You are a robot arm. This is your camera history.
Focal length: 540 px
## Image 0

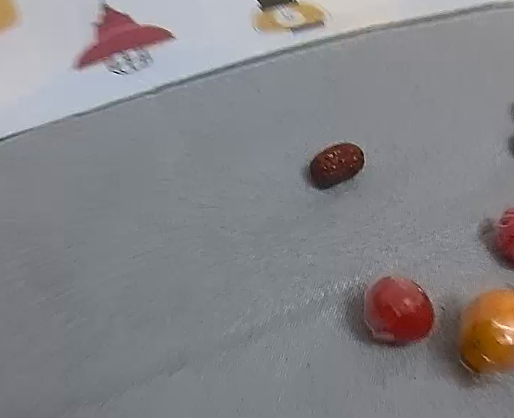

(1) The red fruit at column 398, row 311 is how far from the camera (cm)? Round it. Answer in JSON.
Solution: {"answer_cm": 23}
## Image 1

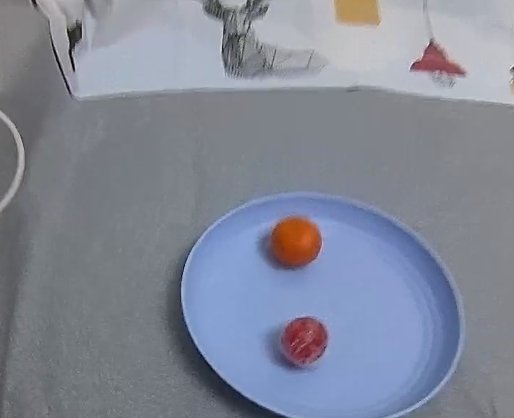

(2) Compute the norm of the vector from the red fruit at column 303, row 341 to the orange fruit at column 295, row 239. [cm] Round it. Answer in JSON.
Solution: {"answer_cm": 9}
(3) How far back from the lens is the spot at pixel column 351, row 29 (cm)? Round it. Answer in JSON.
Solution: {"answer_cm": 66}
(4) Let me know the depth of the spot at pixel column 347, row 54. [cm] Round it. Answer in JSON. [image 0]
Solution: {"answer_cm": 40}
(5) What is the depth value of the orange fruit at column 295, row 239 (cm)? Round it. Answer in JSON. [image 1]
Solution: {"answer_cm": 40}
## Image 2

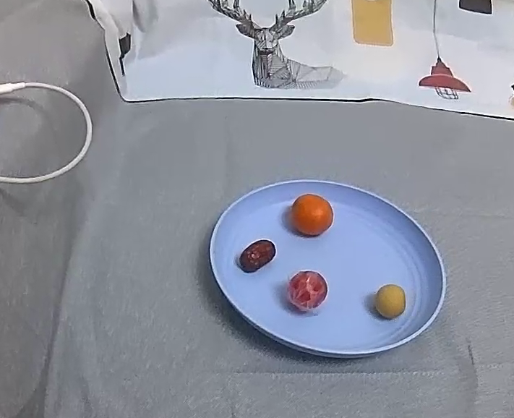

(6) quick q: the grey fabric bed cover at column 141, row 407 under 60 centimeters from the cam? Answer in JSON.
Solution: {"answer": true}
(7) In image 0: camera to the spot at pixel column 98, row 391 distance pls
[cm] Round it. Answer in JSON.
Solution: {"answer_cm": 23}
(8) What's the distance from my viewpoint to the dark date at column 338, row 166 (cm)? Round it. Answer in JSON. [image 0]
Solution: {"answer_cm": 30}
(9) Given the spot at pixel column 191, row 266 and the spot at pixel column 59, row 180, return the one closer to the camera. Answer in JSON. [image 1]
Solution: {"answer": "spot at pixel column 191, row 266"}
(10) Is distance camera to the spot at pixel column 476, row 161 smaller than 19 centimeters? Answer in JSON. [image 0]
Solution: {"answer": false}
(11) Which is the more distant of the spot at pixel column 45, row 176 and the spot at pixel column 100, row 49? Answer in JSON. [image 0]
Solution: {"answer": "spot at pixel column 100, row 49"}
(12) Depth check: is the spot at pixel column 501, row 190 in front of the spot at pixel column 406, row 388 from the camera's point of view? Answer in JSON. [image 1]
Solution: {"answer": false}
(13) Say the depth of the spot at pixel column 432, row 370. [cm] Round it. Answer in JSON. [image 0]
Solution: {"answer_cm": 23}
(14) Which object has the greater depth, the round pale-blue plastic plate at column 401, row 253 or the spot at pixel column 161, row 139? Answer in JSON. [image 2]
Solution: {"answer": "spot at pixel column 161, row 139"}
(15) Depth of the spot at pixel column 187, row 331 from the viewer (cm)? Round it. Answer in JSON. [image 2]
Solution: {"answer_cm": 40}
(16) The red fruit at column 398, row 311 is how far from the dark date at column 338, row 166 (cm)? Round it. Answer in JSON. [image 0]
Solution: {"answer_cm": 10}
